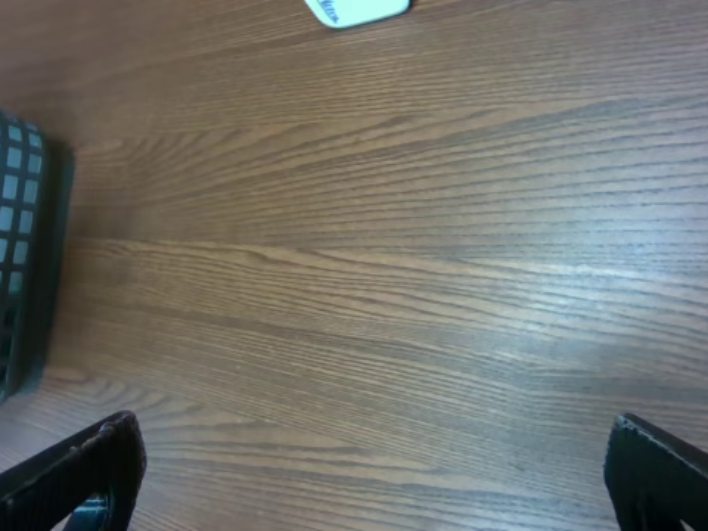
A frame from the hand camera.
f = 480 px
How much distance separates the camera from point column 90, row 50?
Somewhere near 63.6 cm.

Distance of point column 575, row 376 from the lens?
The camera is 32.6 cm from point column 575, row 376.

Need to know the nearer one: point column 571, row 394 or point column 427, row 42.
Point column 571, row 394, it seems.

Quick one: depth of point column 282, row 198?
It's about 46.3 cm away.

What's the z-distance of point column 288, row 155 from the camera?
Somewhere near 46.3 cm.

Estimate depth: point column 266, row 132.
That's 47.9 cm.

